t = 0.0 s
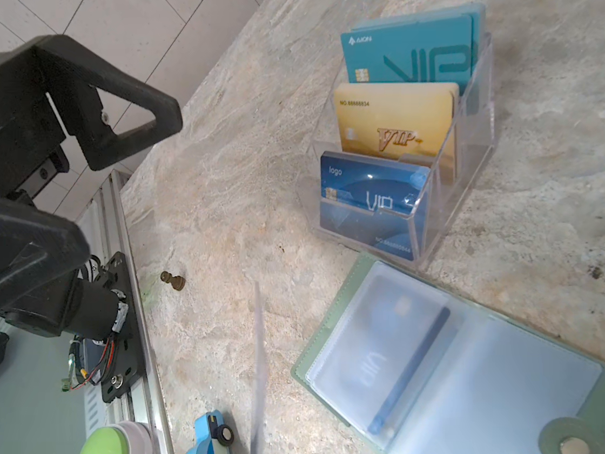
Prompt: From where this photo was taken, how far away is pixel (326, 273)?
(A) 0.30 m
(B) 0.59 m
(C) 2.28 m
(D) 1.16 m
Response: (A) 0.30 m

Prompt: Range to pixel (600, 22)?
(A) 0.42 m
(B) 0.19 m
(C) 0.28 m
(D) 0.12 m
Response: (C) 0.28 m

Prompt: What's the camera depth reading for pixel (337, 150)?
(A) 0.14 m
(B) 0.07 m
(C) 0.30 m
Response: (C) 0.30 m

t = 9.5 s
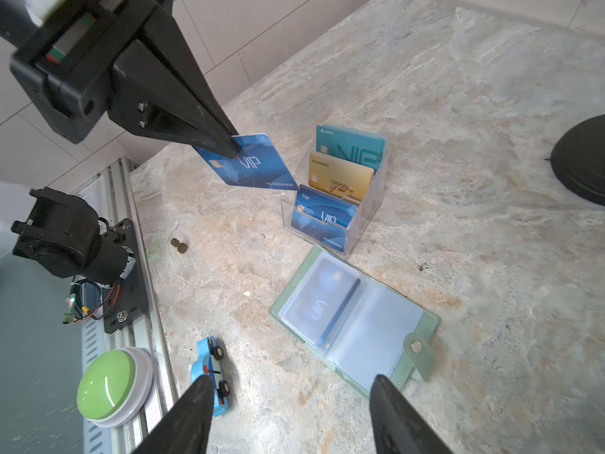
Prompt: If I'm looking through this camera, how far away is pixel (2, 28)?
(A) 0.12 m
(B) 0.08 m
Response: (A) 0.12 m

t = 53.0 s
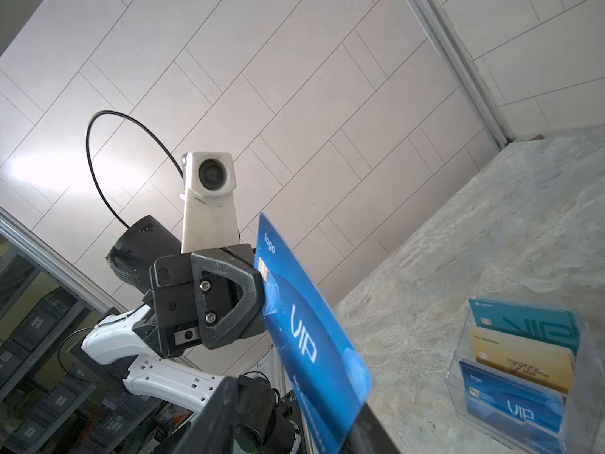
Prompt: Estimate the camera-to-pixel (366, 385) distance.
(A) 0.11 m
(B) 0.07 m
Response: (B) 0.07 m

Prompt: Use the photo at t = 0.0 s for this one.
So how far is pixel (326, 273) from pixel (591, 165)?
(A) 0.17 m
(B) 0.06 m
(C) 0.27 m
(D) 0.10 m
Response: (A) 0.17 m

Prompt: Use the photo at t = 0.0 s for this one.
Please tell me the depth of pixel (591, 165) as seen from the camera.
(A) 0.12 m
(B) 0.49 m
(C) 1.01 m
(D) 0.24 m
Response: (D) 0.24 m

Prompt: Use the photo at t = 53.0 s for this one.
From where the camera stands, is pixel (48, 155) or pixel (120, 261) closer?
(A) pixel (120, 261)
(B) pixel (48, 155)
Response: (A) pixel (120, 261)

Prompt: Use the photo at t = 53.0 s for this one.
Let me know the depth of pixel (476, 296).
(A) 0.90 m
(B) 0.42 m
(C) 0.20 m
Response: (B) 0.42 m

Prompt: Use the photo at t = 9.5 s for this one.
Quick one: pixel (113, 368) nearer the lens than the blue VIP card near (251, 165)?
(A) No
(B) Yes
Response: (A) No

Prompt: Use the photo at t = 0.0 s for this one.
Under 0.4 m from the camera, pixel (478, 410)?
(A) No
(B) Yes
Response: (B) Yes

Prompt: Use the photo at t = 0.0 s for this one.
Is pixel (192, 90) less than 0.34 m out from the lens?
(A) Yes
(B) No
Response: (B) No

